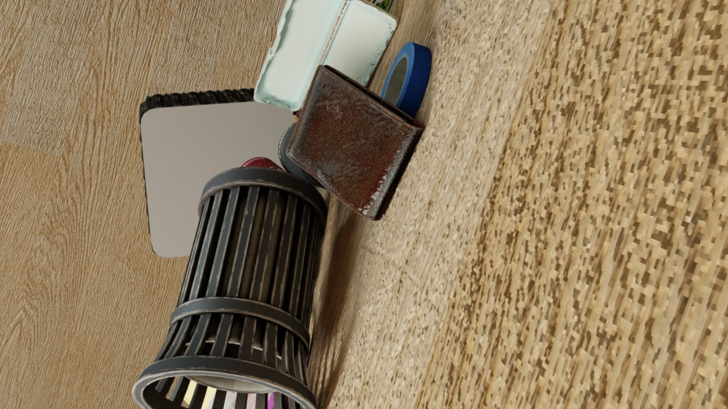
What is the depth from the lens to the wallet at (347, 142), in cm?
60.0
